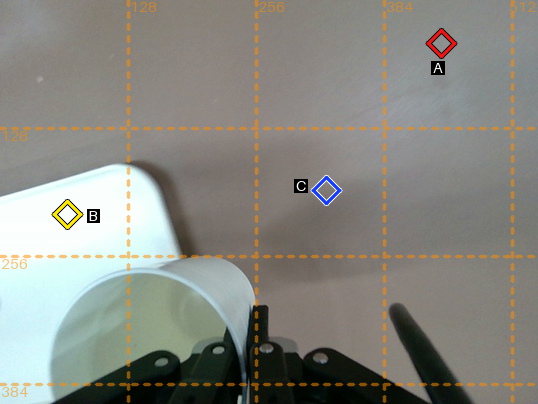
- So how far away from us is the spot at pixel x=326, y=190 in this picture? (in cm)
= 25.5
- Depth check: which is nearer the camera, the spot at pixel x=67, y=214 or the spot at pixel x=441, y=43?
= spot at pixel x=441, y=43
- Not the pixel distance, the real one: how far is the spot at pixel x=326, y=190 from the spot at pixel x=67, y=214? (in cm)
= 22.0
